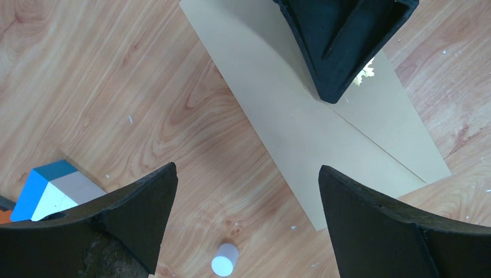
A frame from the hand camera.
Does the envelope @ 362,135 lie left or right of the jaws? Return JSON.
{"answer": "right"}

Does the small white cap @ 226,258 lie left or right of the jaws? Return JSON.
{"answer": "left"}

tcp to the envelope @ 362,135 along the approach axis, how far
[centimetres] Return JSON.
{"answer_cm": 4.3}

